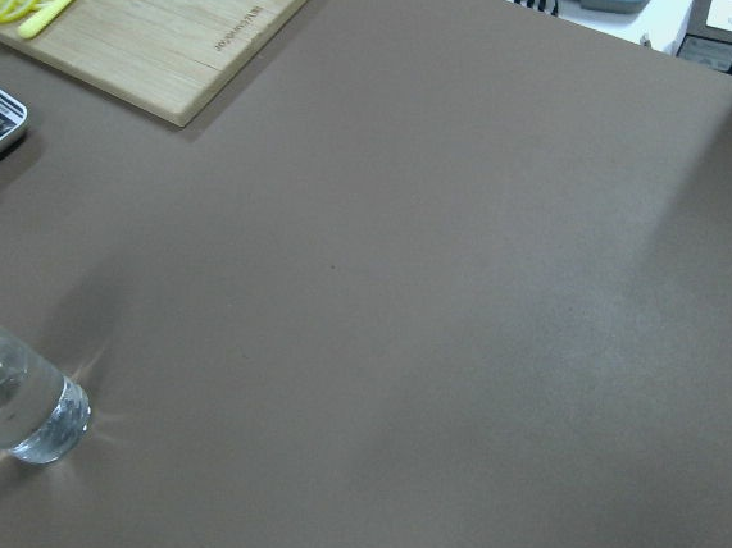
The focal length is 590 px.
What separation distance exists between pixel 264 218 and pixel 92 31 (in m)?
0.303

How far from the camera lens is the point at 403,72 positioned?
0.560 metres

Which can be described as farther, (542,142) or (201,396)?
(542,142)

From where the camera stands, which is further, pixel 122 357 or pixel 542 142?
pixel 542 142

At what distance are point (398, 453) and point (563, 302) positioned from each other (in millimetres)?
162

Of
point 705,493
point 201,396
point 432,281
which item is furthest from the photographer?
point 432,281

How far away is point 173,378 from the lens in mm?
422

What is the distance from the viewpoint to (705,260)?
1.439 feet

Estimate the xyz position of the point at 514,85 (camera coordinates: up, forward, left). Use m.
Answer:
(0.171, 0.541, -0.134)

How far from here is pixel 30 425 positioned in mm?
358

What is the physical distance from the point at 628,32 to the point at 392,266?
46.0cm

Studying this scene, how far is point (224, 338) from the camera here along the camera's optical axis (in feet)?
1.426

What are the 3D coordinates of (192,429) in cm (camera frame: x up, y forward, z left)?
(-10.7, 40.2, 11.9)

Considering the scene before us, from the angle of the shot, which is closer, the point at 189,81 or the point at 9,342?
the point at 9,342

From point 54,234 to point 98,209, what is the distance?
4.1 centimetres

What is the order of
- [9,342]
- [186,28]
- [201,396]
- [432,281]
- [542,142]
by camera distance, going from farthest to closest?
[186,28], [542,142], [432,281], [201,396], [9,342]

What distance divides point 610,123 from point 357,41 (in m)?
0.251

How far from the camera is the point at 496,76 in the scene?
1.799 ft

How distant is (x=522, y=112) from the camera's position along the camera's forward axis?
0.524 meters

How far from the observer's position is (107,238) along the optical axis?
489mm

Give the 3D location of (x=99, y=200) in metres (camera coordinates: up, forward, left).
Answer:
(0.064, 0.510, 0.232)

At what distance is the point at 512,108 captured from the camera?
527 mm

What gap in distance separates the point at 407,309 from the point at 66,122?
382 millimetres
